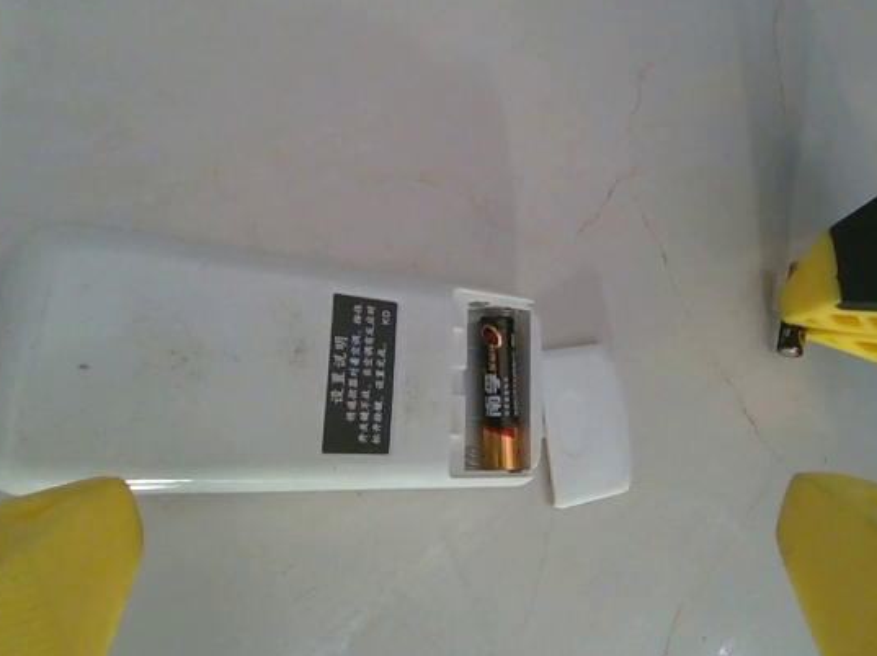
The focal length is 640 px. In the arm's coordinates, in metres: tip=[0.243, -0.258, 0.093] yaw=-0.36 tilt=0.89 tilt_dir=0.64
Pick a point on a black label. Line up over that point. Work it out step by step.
Black label: pixel (360, 376)
Where the gripper would land: (309, 487)
Error right in the picture ≈ 0.011 m
Error up in the picture ≈ 0.025 m
Picture right, in the arm's axes = (cos(yaw), sin(yaw)) = (cos(-0.36), sin(-0.36)) = (0.936, -0.352)
Picture up, in the arm's axes = (-sin(yaw), cos(yaw)) = (0.352, 0.936)
Move = error right × picture right + error up × picture up = 0.011 × (0.936, -0.352) + 0.025 × (0.352, 0.936) = (0.019, 0.020) m
Goal = tip + move = (0.243, -0.258) + (0.019, 0.020) = (0.262, -0.238) m
Length of the move = √(0.019² + 0.020²) = 0.028 m
Lined up already (within 0.02 m)? 0.028 ≥ 0.02, so no
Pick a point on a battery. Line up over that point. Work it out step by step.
Battery: pixel (502, 451)
Where the gripper would land: (309, 487)
Error right in the picture ≈ 0.056 m
Error up in the picture ≈ 0.007 m
Picture right, in the arm's axes = (cos(yaw), sin(yaw)) = (cos(-0.36), sin(-0.36)) = (0.936, -0.352)
Picture up, in the arm's axes = (-sin(yaw), cos(yaw)) = (0.352, 0.936)
Move = error right × picture right + error up × picture up = 0.056 × (0.936, -0.352) + 0.007 × (0.352, 0.936) = (0.055, -0.013) m
Goal = tip + move = (0.243, -0.258) + (0.055, -0.013) = (0.298, -0.271) m
Length of the move = √(0.055² + (-0.013)²) = 0.057 m
Lined up already (within 0.02 m)? 0.057 ≥ 0.02, so no
